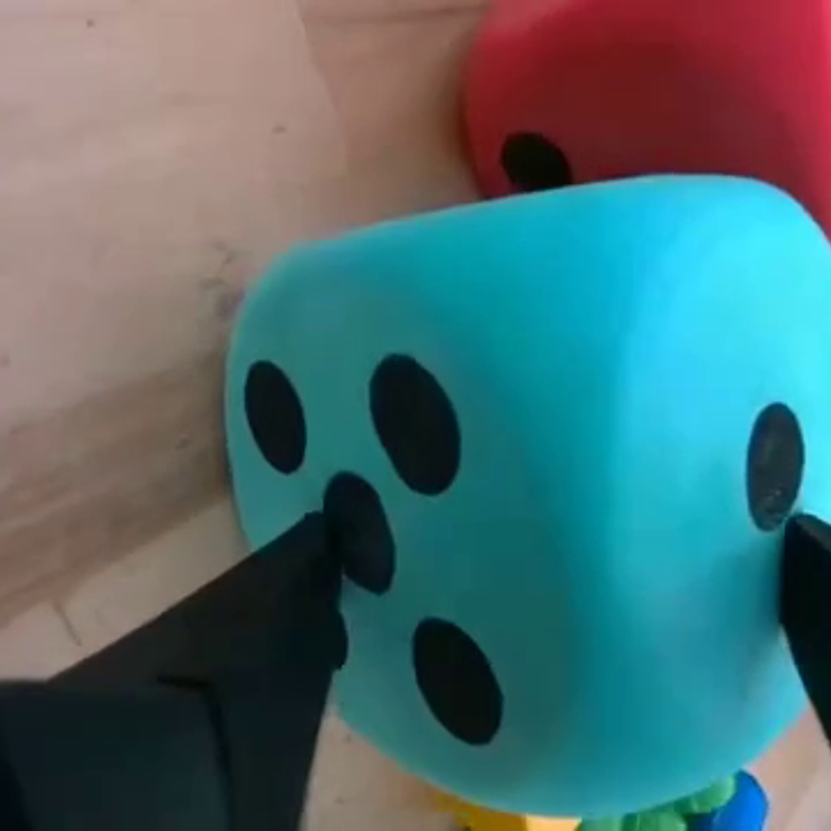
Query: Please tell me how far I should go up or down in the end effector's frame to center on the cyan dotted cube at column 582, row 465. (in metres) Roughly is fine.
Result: up: 0.02
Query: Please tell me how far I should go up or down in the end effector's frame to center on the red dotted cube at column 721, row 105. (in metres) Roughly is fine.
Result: up: 0.06
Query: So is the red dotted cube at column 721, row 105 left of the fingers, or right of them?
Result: right
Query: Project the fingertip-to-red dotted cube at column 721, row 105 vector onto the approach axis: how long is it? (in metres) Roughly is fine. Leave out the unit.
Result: 0.05
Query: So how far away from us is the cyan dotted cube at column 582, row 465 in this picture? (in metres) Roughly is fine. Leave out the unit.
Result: 0.08
